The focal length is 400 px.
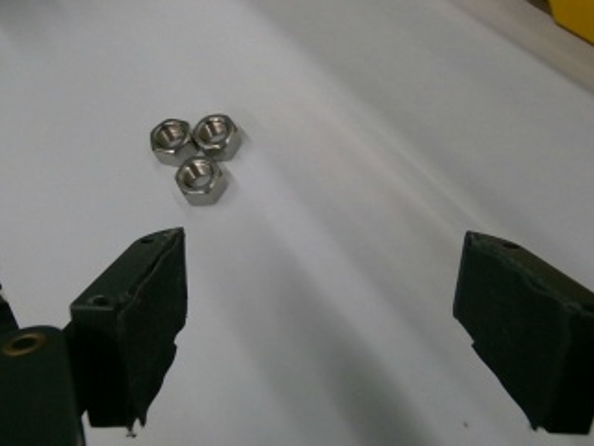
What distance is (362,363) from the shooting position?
0.508 ft

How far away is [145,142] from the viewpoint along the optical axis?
214mm

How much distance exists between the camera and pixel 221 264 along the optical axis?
7.03 inches

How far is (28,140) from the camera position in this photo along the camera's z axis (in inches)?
8.80

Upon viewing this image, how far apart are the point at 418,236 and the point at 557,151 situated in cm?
7.8

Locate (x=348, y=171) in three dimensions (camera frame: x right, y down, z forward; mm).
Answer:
(24, -24, 193)

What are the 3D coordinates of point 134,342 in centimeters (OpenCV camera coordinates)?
(-2.8, 2.1, 6.9)

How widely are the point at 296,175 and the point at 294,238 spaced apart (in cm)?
3.3

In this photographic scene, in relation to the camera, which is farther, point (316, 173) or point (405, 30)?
point (405, 30)

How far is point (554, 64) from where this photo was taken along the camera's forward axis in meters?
0.210

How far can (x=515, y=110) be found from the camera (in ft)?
0.653

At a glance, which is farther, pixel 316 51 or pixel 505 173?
pixel 316 51

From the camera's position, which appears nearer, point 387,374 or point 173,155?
point 387,374

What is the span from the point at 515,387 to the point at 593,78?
0.190 metres

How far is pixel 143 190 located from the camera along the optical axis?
0.656 feet

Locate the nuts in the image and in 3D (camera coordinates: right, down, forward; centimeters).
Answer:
(216, 149), at (-4.0, -3.6, 19.7)

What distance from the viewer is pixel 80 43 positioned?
0.256m

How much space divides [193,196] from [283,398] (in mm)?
97
